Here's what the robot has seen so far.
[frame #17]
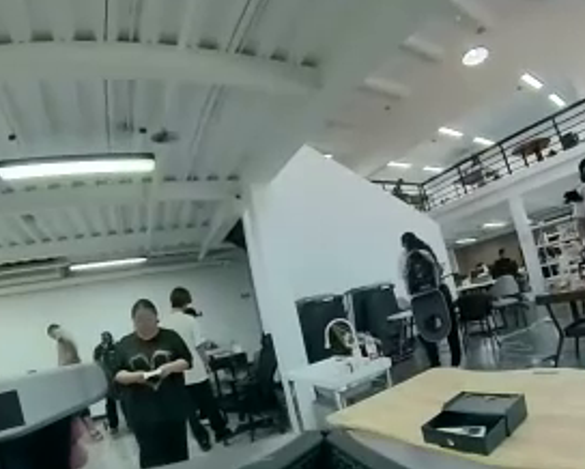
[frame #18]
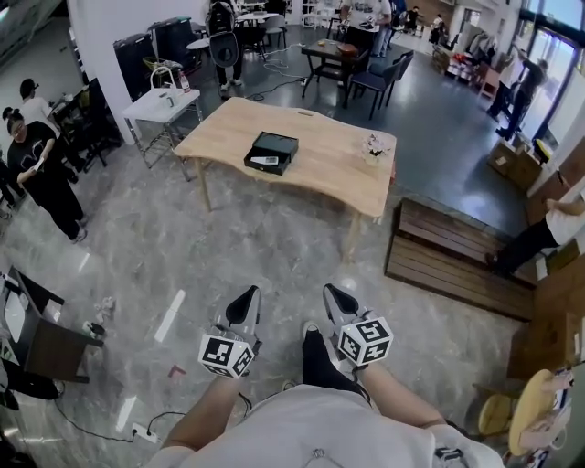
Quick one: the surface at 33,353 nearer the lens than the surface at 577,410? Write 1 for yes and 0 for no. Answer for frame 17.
0
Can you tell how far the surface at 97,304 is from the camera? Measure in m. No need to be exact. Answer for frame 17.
It's roughly 4.9 meters from the lens.
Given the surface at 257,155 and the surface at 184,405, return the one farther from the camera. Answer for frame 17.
The surface at 257,155 sits farther back.
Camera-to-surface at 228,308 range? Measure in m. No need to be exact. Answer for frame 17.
That's 5.8 meters.
